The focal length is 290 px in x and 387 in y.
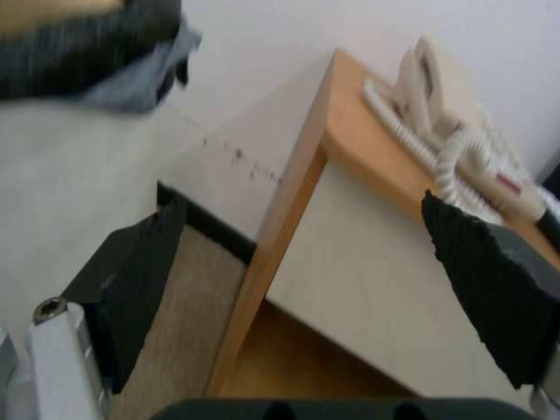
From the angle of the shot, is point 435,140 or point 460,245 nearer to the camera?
point 460,245

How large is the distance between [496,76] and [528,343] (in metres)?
0.578

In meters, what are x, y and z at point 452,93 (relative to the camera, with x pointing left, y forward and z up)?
(-0.188, 0.314, 0.095)

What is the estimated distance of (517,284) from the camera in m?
0.081

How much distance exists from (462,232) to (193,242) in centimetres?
67.5

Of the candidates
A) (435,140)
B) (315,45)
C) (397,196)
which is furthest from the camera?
(315,45)

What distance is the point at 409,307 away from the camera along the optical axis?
0.298 m

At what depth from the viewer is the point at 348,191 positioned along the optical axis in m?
0.259

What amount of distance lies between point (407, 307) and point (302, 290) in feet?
0.364

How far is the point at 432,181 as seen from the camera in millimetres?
292

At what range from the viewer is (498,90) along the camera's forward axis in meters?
0.521

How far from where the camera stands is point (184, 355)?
546mm

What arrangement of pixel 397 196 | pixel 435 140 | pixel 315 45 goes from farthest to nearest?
pixel 315 45
pixel 435 140
pixel 397 196

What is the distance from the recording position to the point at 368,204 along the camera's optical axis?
10.19 inches

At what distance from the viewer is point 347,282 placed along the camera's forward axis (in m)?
0.304

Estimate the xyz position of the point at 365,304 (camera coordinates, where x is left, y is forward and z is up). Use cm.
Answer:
(-9.2, 31.2, -7.6)

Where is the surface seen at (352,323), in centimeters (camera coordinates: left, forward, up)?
(-8.3, 33.0, -9.7)

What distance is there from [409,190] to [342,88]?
15.0 cm

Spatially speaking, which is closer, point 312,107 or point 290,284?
point 290,284

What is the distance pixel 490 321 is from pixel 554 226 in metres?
0.394

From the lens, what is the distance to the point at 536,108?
523 millimetres

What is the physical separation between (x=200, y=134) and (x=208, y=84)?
0.086 metres

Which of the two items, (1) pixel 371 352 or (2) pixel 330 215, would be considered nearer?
(2) pixel 330 215
